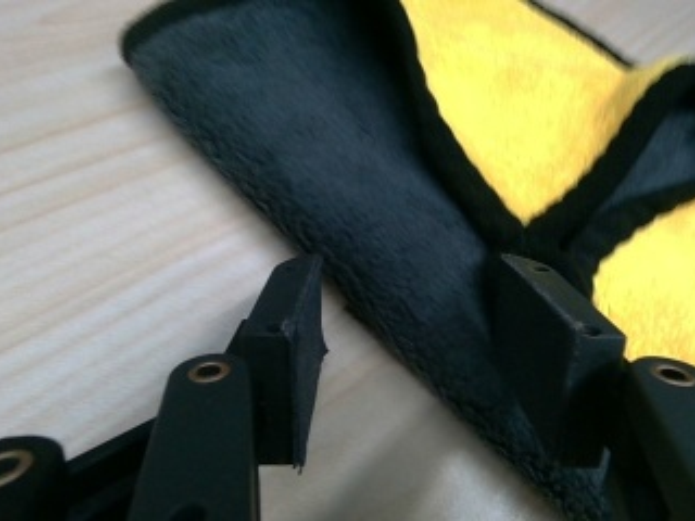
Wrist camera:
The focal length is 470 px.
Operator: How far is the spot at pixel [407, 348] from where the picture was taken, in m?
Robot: The depth is 0.093 meters.
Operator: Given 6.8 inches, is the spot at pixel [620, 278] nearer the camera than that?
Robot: Yes.
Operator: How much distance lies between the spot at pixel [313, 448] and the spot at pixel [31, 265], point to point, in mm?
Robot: Roughly 77 millimeters.
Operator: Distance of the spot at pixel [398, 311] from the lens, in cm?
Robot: 9.6 centimeters, roughly.
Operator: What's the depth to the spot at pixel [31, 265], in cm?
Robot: It's roughly 11.1 centimeters from the lens.
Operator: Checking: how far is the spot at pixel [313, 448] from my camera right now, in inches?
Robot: Maybe 3.9 inches.
